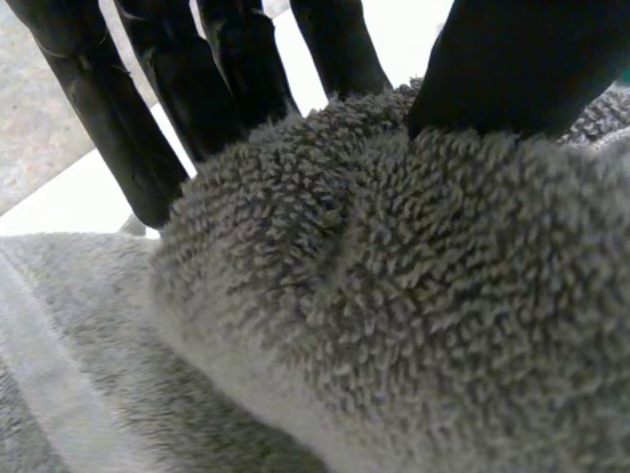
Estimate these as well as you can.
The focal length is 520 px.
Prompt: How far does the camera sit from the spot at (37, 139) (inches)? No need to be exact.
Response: About 23 inches

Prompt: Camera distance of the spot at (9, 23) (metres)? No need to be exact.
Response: About 0.55 metres

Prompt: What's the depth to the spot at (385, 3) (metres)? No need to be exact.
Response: About 0.63 metres

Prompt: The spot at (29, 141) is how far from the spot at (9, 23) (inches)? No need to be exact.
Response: About 5 inches

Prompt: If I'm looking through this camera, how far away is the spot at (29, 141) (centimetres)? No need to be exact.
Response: About 58 centimetres

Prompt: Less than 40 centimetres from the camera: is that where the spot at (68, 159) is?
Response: No

